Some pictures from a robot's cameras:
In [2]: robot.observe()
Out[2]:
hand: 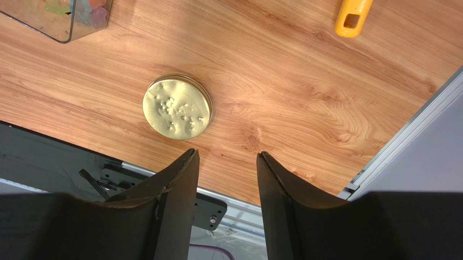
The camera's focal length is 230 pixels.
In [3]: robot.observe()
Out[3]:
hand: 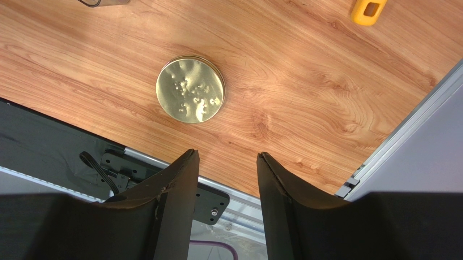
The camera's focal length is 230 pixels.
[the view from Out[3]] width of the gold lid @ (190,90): 83 millimeters
